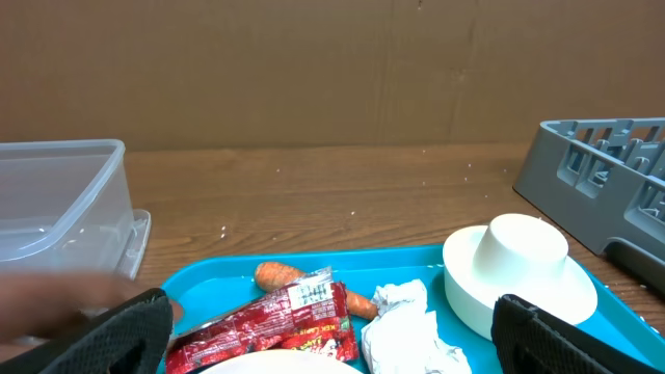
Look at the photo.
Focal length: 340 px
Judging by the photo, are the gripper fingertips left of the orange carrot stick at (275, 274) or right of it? right
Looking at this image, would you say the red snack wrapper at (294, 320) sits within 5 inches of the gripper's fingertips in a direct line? no
